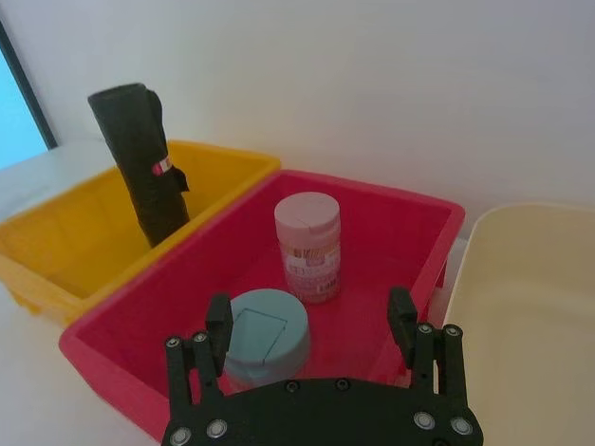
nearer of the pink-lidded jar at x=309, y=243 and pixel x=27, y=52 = pink-lidded jar at x=309, y=243
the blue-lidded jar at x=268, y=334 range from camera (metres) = 0.184
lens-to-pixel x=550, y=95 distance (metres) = 0.276
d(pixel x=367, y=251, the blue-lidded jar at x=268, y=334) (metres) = 0.184
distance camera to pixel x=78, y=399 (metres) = 0.258
